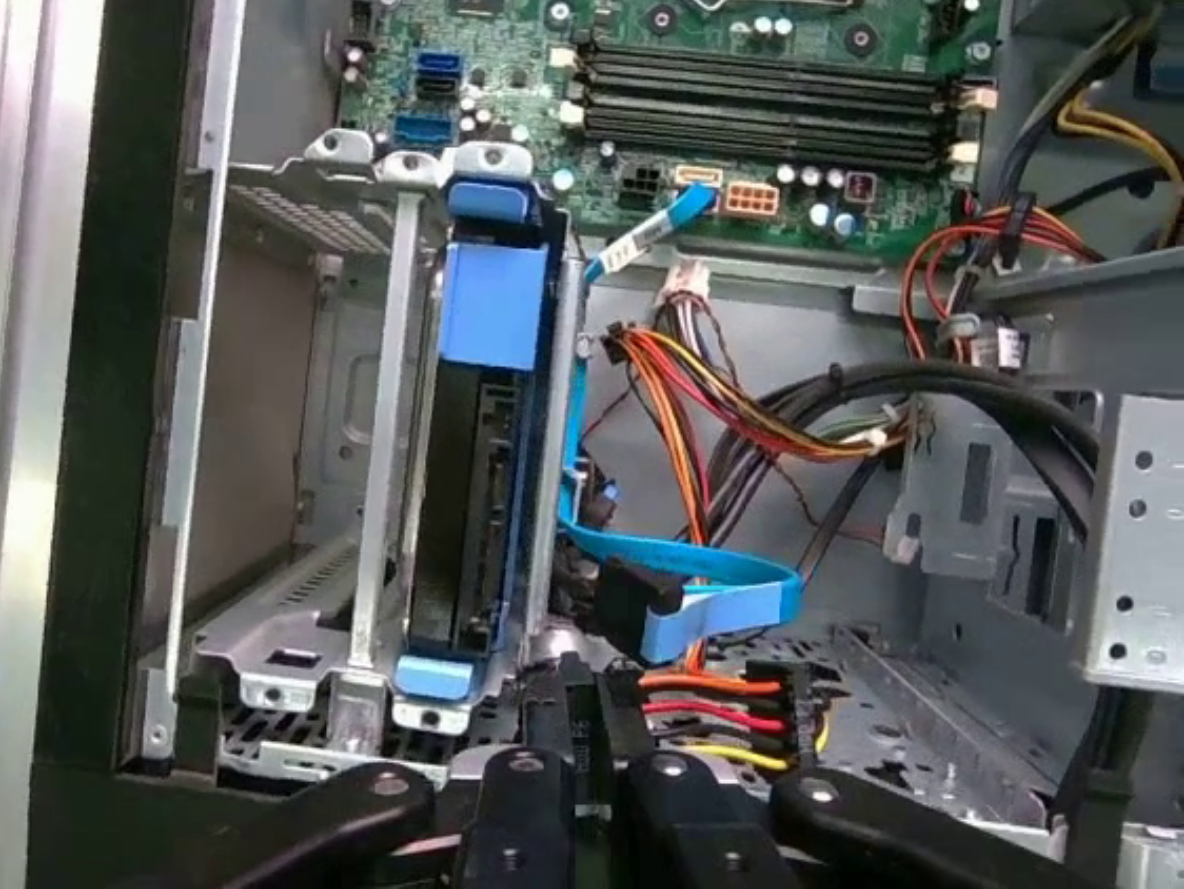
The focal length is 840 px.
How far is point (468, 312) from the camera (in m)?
0.185
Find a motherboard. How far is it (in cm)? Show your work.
Position in the image: (774, 41)
Opposite edges: (340, 70), (991, 70)
Span in pixels = 991 − 340 = 651 px
Physical span ≈ 24.8 cm
Depth = focal length × physical span / span in pixels = 840 × 24.8 / 651 = 32.0 cm
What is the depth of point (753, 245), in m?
0.324
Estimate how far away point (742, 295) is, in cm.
33.0
